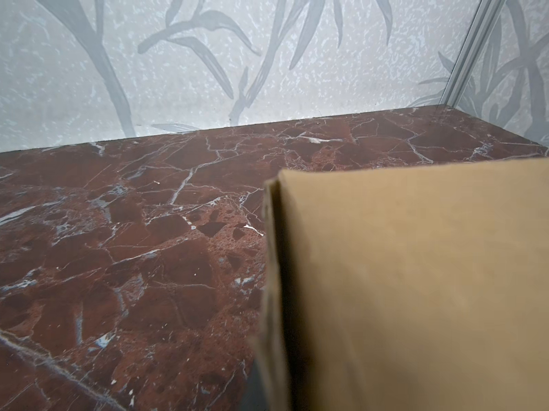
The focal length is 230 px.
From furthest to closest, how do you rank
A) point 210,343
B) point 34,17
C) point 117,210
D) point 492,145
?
point 492,145, point 34,17, point 117,210, point 210,343

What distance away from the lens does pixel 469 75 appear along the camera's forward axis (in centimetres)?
58.5

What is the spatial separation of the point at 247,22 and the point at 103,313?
46.7cm

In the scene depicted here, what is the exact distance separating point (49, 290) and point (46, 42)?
37.0 centimetres

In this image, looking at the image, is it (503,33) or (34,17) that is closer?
(34,17)

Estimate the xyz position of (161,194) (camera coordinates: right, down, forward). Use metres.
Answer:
(-0.150, -0.014, 0.318)

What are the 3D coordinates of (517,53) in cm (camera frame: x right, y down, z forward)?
(54.5, -31.9, 49.1)

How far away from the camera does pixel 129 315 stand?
0.656 ft

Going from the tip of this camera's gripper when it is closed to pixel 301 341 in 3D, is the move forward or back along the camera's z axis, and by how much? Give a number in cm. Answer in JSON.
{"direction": "back", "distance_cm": 4.4}

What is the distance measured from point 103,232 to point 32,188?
155 mm

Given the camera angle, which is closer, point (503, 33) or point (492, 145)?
point (492, 145)

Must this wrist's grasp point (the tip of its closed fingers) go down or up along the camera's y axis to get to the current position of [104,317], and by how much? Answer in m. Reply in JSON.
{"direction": "down", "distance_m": 0.037}

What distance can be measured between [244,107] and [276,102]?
74 millimetres

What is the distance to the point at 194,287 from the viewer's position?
0.714 ft

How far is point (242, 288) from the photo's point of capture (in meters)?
0.217

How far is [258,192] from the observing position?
0.322m

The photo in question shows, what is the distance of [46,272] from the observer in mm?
231

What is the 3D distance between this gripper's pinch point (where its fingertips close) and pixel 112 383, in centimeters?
15.1

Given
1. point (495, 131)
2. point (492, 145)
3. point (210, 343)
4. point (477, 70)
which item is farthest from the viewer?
point (477, 70)

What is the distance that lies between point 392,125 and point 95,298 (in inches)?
22.14

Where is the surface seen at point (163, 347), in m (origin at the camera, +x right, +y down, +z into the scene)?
(-0.084, 0.102, 0.181)

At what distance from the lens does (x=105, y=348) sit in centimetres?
18.2

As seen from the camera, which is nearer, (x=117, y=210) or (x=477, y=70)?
(x=117, y=210)

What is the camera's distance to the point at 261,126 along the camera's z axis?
0.483 meters

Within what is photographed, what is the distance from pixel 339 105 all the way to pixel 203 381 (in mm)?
572

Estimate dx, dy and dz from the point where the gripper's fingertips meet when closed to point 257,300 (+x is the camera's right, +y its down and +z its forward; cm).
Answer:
(-1.9, 3.0, 11.2)

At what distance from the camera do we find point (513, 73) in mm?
503
